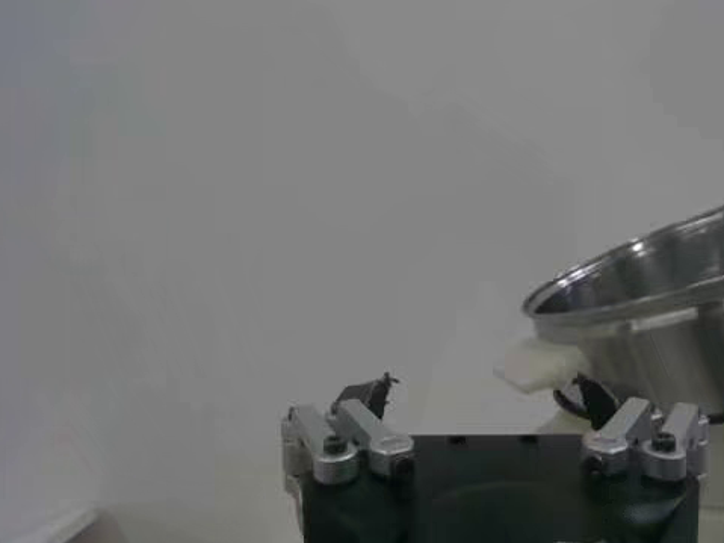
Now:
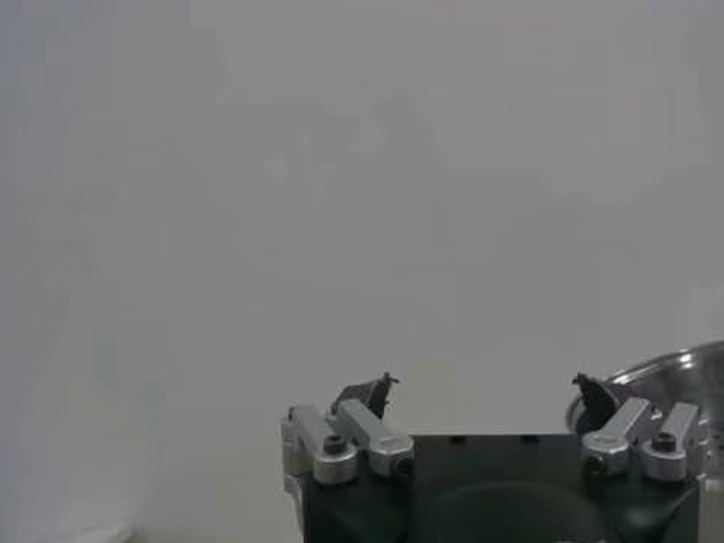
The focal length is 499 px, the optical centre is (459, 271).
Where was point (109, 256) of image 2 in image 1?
[22, 226]
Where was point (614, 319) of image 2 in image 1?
[566, 230]
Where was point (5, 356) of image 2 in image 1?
out of view
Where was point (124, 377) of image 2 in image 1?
[63, 354]
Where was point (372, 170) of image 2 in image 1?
[300, 103]
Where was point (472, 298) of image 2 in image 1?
[422, 226]
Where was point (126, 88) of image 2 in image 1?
[6, 35]
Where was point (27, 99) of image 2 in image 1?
out of view
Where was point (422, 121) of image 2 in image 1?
[346, 46]
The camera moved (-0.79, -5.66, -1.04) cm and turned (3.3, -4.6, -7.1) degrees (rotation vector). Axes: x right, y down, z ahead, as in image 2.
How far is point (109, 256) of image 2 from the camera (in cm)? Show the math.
In image 1: (22, 226)
Lens distortion: small
With the camera's turn undone = (22, 226) rotated by (-3.3, 4.6, 7.1) degrees = (97, 209)
Disparity in y = 209 - 256 = -47 px
Pixels from centre = 209 - 271 = -62 px
Depth = (focal length * move down - pixels from centre * move ahead) / disparity = (499 * (-5.66) - (-62) * (-1.04)) / (-47) = (-2824.34 - 64.48) / (-47) = -2888.82 / (-47) = 61.5 cm
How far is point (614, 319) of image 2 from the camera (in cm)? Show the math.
In image 1: (566, 230)
Lens distortion: small
With the camera's turn undone = (566, 230) rotated by (-3.3, 4.6, 7.1) degrees = (611, 275)
Disparity in y = 275 - 319 = -44 px
Pixels from centre = 275 - 271 = 4 px
Depth = (focal length * move down - pixels from centre * move ahead) / disparity = (499 * (-5.66) - 4 * (-1.04)) / (-44) = (-2824.34 - (-4.16)) / (-44) = -2820.18 / (-44) = 64.1 cm
